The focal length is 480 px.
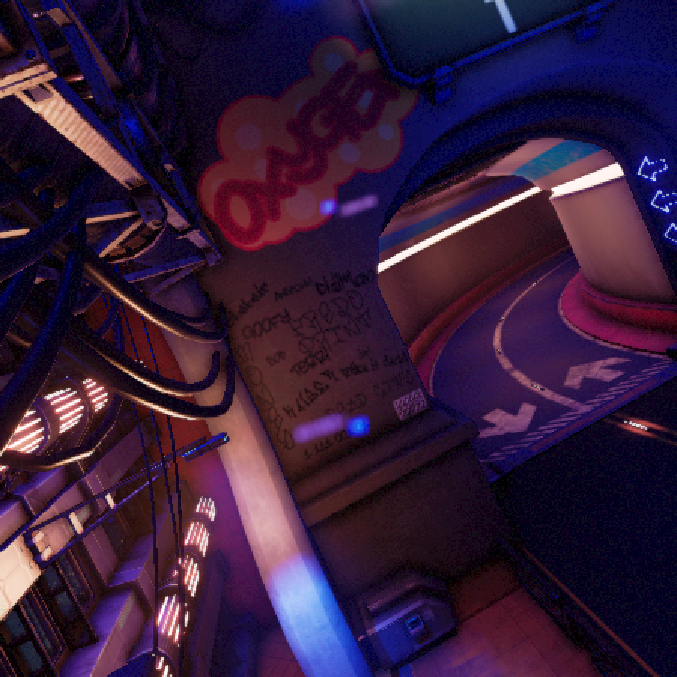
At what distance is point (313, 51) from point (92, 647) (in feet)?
46.3

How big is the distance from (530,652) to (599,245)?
2175cm

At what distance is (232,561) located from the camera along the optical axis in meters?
15.6

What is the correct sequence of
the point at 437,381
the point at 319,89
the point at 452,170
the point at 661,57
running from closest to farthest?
the point at 319,89
the point at 661,57
the point at 452,170
the point at 437,381

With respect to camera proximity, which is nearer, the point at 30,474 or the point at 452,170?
the point at 30,474

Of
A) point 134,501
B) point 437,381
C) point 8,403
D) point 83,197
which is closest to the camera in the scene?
point 8,403

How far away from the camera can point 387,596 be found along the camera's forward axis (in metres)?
12.5

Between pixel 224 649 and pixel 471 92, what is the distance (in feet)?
56.1

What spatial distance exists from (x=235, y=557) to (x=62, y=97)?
15427 mm

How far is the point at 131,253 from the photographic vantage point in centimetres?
695

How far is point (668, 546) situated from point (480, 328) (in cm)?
2917

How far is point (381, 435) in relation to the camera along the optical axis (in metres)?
13.9

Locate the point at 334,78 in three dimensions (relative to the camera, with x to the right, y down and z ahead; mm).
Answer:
(-108, -7311, 12944)

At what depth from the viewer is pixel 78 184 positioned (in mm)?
4027

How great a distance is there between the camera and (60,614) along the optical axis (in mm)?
8245

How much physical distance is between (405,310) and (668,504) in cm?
3018

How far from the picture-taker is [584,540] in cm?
1346

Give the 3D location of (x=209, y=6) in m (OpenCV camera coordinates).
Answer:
(-3.48, -8.98, 12.32)

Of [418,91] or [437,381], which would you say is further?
[437,381]

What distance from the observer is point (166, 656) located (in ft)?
28.4

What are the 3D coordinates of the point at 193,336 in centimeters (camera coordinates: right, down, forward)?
(-201, -6, 669)

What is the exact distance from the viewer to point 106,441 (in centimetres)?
1208
